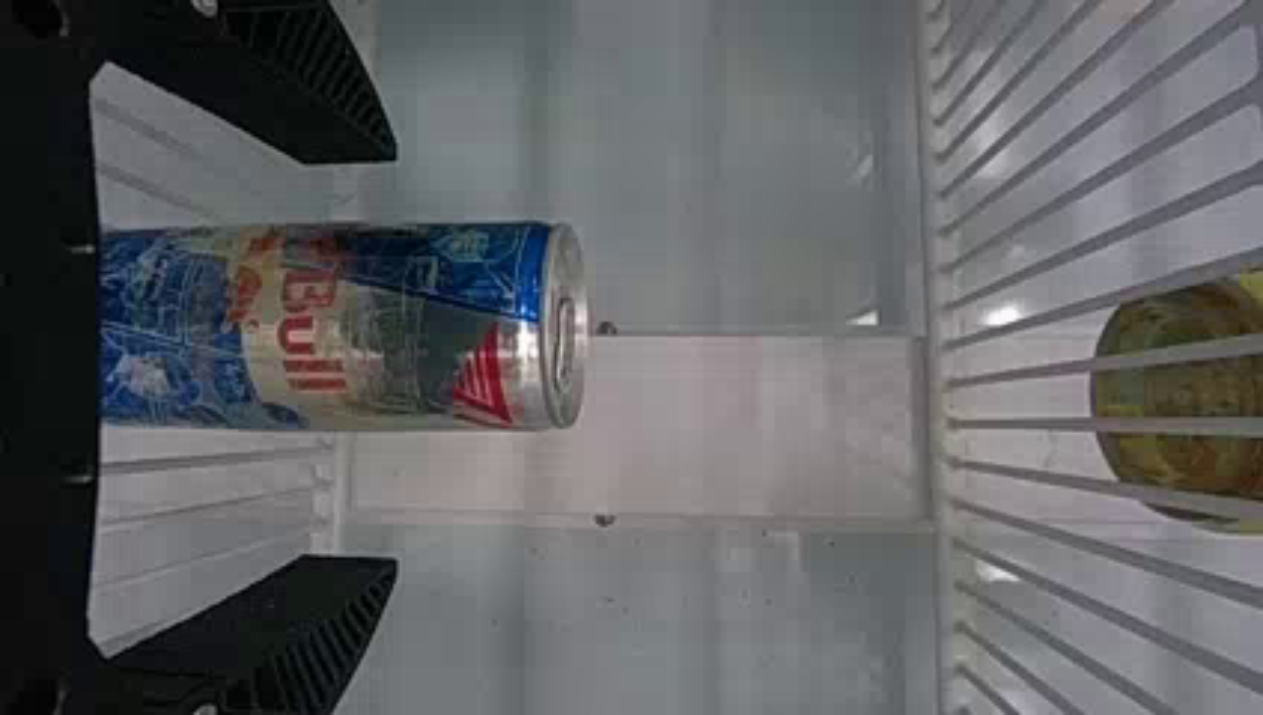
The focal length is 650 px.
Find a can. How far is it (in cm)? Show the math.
Pixel: (323, 326)
Endpoints: (342, 224), (342, 430)
Apparent span = 430 - 224 = 206 px
True span ≈ 4.9 cm
Distance = focal length · true span / apparent span = 650 · 4.9 / 206 = 15.5 cm
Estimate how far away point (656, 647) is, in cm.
30.0
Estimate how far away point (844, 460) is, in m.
0.292
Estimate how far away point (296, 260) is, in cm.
14.7
